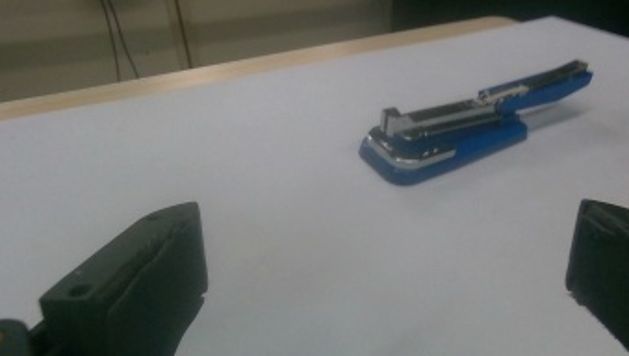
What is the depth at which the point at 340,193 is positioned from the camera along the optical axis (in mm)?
263

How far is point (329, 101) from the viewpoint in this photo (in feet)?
1.217

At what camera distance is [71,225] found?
0.813 feet

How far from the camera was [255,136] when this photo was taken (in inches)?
12.76

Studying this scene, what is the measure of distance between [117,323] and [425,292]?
0.540ft

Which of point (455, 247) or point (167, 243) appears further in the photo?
point (455, 247)

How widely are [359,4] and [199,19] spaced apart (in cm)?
64.7

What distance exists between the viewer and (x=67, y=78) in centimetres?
127.2

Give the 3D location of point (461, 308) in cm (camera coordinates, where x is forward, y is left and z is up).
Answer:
(18.9, -7.2, -6.4)

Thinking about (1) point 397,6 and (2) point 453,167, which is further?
(1) point 397,6

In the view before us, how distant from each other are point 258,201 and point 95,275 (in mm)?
195

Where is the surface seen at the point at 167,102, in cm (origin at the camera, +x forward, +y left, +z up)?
(37.3, 13.0, 6.7)

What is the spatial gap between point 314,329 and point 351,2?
1668 mm

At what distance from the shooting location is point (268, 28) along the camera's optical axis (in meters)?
1.552

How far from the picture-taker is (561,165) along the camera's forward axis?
0.281 meters

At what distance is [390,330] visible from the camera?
0.182m

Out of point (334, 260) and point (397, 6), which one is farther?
point (397, 6)
